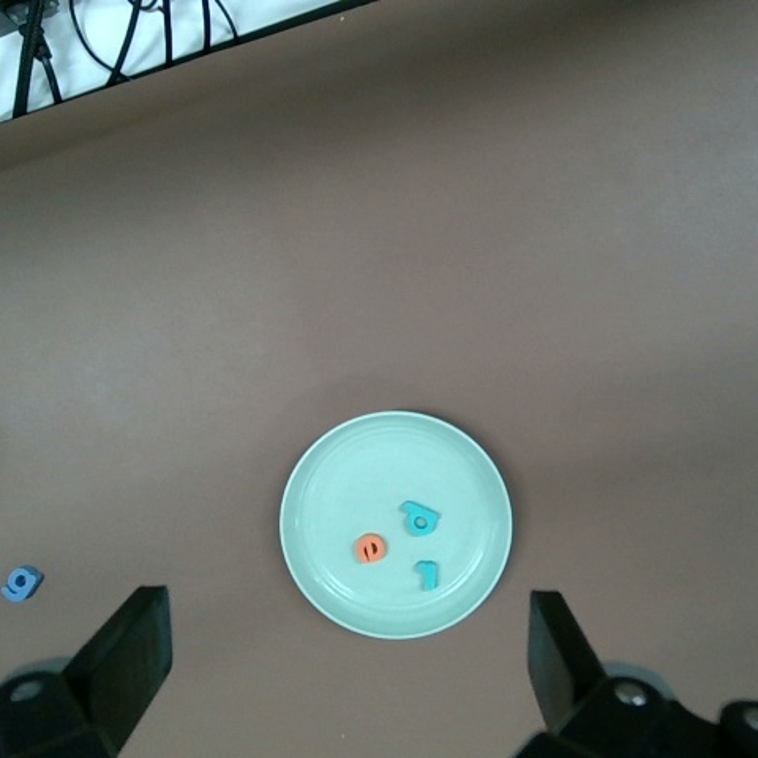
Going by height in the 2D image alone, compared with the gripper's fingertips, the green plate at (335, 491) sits higher.
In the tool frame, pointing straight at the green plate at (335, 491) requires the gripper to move down.
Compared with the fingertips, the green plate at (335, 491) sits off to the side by 1.5 in to the left.
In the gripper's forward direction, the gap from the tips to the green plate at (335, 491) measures 14.6 in.
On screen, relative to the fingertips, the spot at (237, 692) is lower.
